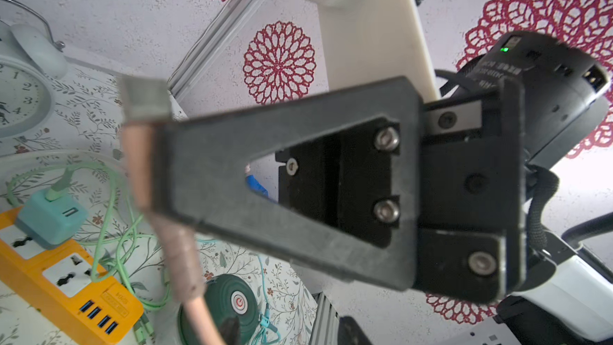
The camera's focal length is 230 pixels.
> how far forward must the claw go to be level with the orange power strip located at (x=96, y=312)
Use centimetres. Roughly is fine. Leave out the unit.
10
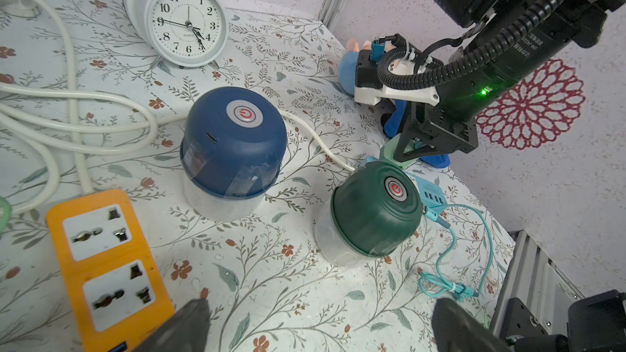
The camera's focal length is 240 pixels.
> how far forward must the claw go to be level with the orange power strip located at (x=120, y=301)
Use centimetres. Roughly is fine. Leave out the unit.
5
